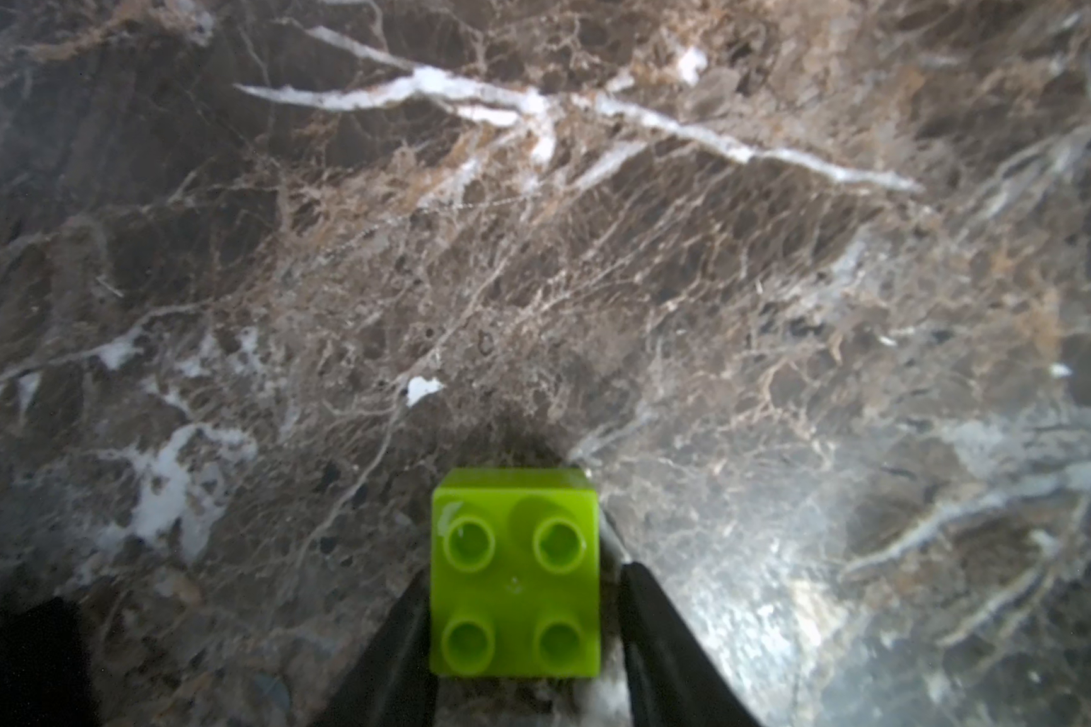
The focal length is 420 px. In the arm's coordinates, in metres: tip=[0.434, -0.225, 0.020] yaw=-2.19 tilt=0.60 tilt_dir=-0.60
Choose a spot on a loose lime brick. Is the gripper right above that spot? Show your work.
Loose lime brick: at (514, 603)
Going straight down, the gripper lands at: (525, 581)
Error right in the picture ≈ -0.002 m
Error up in the picture ≈ 0.004 m
Picture right, in the arm's axes = (cos(yaw), sin(yaw)) = (cos(-2.19), sin(-2.19)) = (-0.580, -0.814)
Picture up, in the arm's axes = (-sin(yaw), cos(yaw)) = (0.814, -0.580)
Move = error right × picture right + error up × picture up = -0.002 × (-0.580, -0.814) + 0.004 × (0.814, -0.580) = (0.004, -0.001) m
Target = tip + move = (0.434, -0.225) + (0.004, -0.001) = (0.438, -0.226) m
Length of the move = √(0.004² + (-0.001)²) = 0.004 m
Lined up (within 0.02 m)? 0.004 < 0.02, so yes
